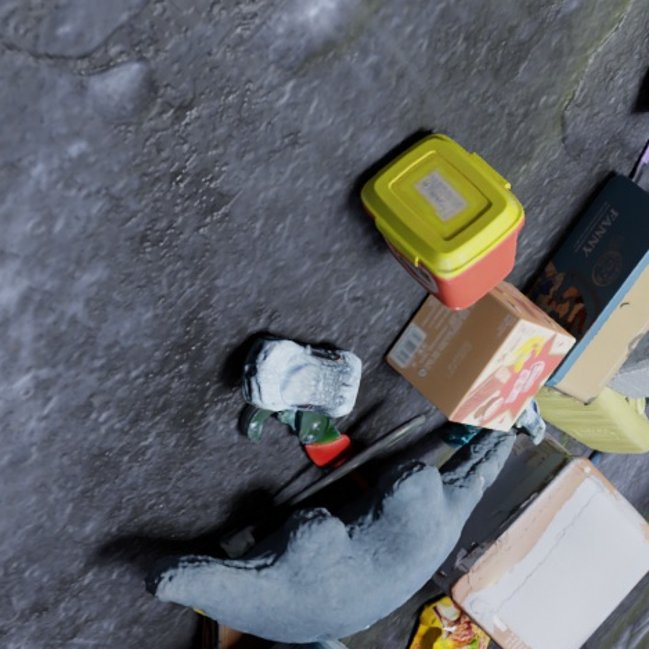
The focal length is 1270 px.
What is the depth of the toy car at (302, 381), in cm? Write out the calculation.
Edges: (243, 369), (358, 391)
True size across the view ≈ 7.9 cm
Size in the image = sqrt((358 - 243)^2 + (391 - 369)^2) = 117 px
Depth = focal length * true size / size in the image = 1270 * 7.9 / 117 = 85.8 cm
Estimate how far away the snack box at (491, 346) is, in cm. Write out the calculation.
Edges: (421, 304), (533, 398)
True size across the view ≈ 11.1 cm
Size in the image = sqrt((533 - 421)^2 + (398 - 304)^2) = 146 px
Depth = focal length * true size / size in the image = 1270 * 11.1 / 146 = 96.6 cm
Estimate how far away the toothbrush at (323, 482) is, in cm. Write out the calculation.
Edges: (223, 552), (427, 418)
True size across the view ≈ 18.4 cm
Size in the image = sqrt((427 - 223)^2 + (552 - 418)^2) = 244 px
Depth = focal length * true size / size in the image = 1270 * 18.4 / 244 = 95.8 cm
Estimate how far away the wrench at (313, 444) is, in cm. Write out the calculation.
Edges: (242, 406), (294, 486)
True size across the view ≈ 7.4 cm
Size in the image = sqrt((294 - 242)^2 + (486 - 406)^2) = 95 px
Depth = focal length * true size / size in the image = 1270 * 7.4 / 95 = 98.9 cm
